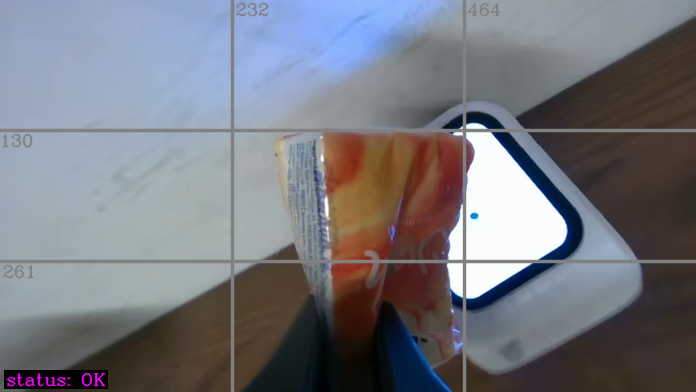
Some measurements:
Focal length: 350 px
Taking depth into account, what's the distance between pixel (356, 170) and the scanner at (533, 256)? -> 12.8cm
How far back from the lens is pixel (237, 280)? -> 35.7cm
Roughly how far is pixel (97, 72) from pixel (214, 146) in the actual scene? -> 7.2cm
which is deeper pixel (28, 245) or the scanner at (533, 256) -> Pixel (28, 245)
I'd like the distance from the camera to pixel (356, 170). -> 7.3cm
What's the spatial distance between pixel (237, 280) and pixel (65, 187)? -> 17.4cm
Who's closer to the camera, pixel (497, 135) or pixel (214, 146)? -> Pixel (497, 135)
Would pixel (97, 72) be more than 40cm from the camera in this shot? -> Nope
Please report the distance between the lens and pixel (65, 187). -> 22.6cm
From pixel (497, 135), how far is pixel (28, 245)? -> 33.3cm
